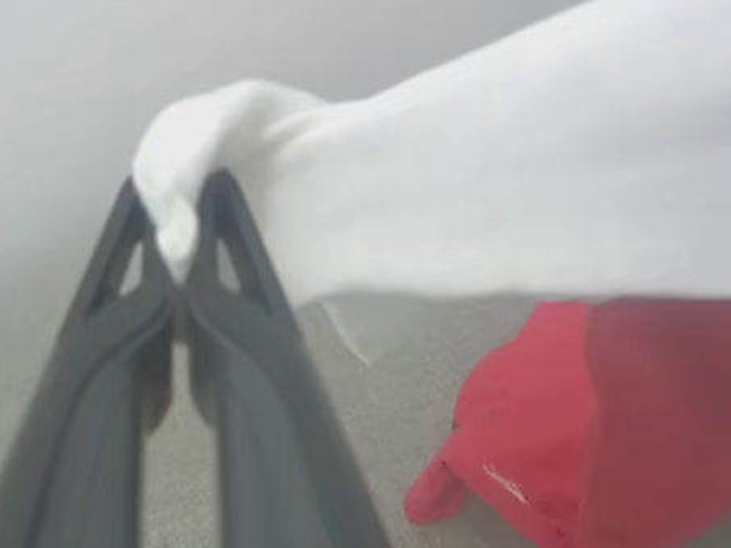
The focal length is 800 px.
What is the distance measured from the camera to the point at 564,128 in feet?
0.39

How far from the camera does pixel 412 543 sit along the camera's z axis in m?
0.37

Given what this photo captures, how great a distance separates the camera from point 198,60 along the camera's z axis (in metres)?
0.65

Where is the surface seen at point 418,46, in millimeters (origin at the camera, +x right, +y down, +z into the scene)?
(50, -210, 737)

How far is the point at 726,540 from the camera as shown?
0.36 metres

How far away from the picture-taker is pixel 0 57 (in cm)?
57.7

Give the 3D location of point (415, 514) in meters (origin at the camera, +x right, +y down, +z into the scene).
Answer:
(0.019, 0.103, 0.379)

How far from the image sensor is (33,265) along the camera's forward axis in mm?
703

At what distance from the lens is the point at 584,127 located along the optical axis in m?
0.12

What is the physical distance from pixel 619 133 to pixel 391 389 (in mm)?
317

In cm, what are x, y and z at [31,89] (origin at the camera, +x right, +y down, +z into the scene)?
(-27.0, -14.7, 60.3)

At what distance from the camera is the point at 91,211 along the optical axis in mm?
692

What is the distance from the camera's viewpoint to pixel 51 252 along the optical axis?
2.317ft

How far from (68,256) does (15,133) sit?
0.14 meters
